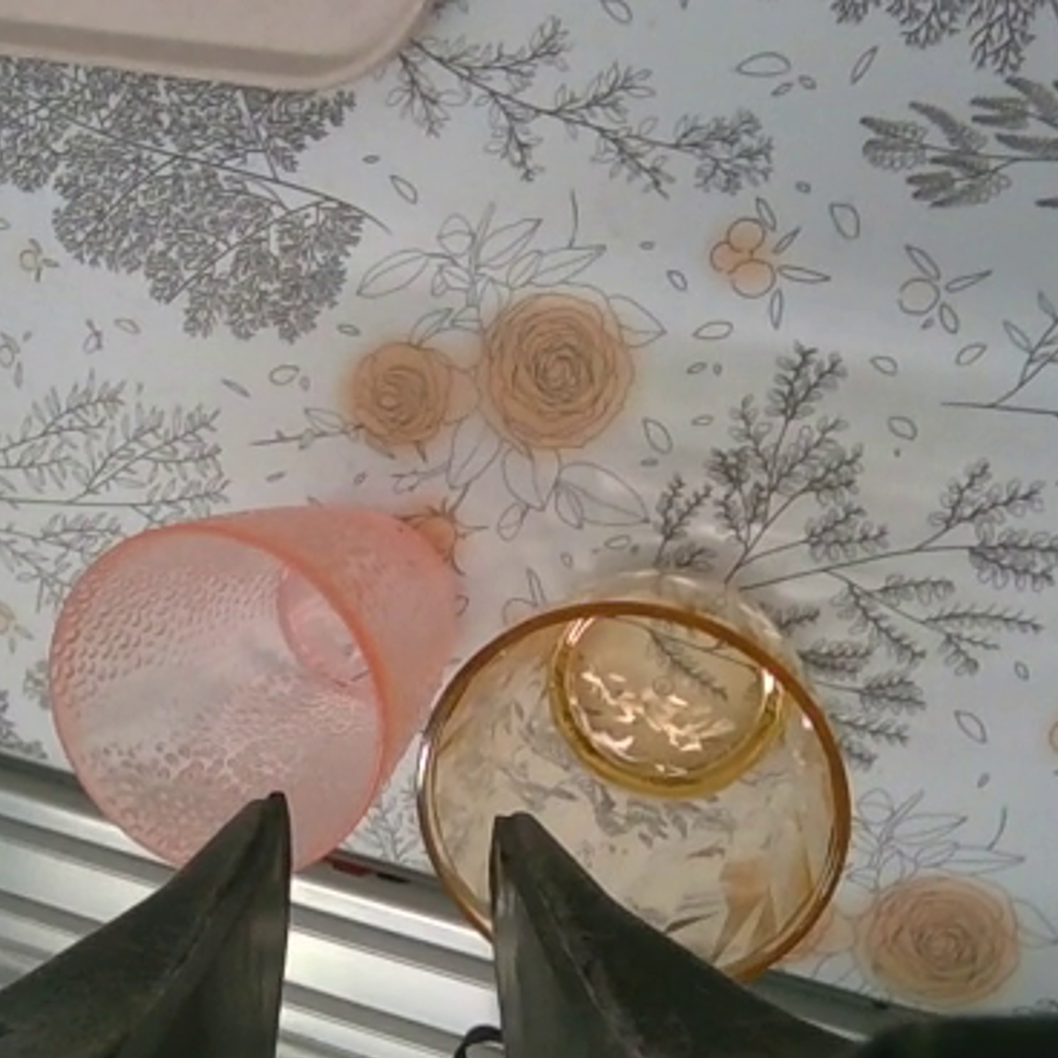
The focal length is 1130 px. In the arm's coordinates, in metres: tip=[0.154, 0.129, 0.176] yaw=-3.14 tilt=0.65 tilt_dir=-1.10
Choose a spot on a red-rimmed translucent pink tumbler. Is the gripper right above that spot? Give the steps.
Red-rimmed translucent pink tumbler: at (245, 654)
Spot straight below the gripper: (595, 594)
Gap right in the image ≈ -0.091 m
Gap up in the image ≈ -0.021 m
Image right, in the arm's axes = (cos(yaw), sin(yaw)) = (cos(-3.14), sin(-3.14)) = (-1.000, -0.002)
Image up, in the arm's axes = (-sin(yaw), cos(yaw)) = (0.002, -1.000)
Move = gap right × image right + gap up × image up = -0.091 × (-1.000, -0.002) + (-0.021) × (0.002, -1.000) = (0.091, 0.021) m
Target = tip + move = (0.154, 0.129) + (0.091, 0.021) = (0.245, 0.150) m
Distance to move = √(0.091² + 0.021²) = 0.093 m
Lined up (within 0.02 m)? 0.093 ≥ 0.02, so no
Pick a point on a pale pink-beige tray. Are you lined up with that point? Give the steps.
Pale pink-beige tray: at (297, 44)
Spot straight below the gripper: (595, 594)
Gap right in the image ≈ -0.081 m
Gap up in the image ≈ 0.132 m
Image right, in the arm's axes = (cos(yaw), sin(yaw)) = (cos(-3.14), sin(-3.14)) = (-1.000, -0.002)
Image up, in the arm's axes = (-sin(yaw), cos(yaw)) = (0.002, -1.000)
Move = gap right × image right + gap up × image up = -0.081 × (-1.000, -0.002) + 0.132 × (0.002, -1.000) = (0.081, -0.132) m
Target = tip + move = (0.154, 0.129) + (0.081, -0.132) = (0.235, -0.003) m
Distance to move = √(0.081² + (-0.132)²) = 0.155 m
Lined up (within 0.02 m)? 0.155 ≥ 0.02, so no
